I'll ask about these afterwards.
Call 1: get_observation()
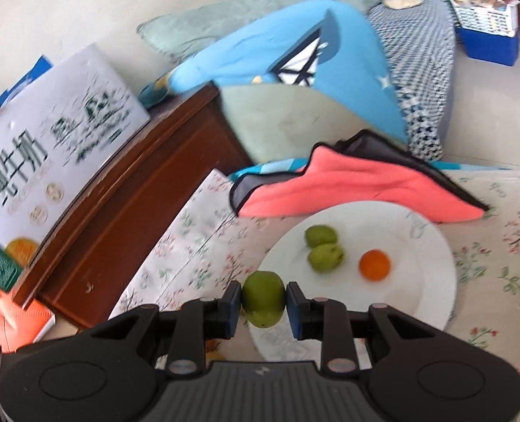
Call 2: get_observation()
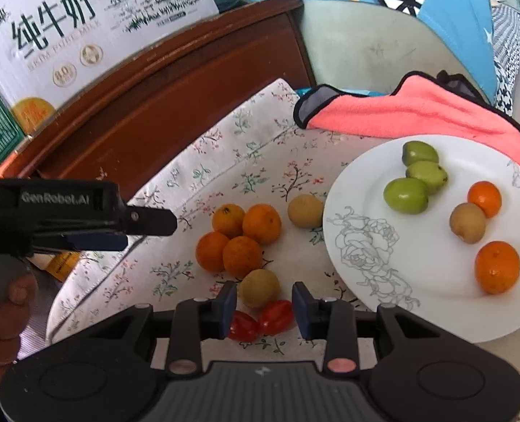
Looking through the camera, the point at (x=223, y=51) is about 32.6 cm away.
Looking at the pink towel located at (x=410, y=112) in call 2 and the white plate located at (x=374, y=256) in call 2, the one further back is the pink towel.
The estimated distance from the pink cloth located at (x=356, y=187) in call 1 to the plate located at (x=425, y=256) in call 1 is 12.5 cm.
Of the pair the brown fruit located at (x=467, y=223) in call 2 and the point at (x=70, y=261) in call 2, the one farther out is the point at (x=70, y=261) in call 2.
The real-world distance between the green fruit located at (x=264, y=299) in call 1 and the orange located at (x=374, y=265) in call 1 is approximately 13.5 cm.
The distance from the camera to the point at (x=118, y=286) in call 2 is 25.9 cm.
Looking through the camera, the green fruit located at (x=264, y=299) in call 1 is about 12.7 cm away.
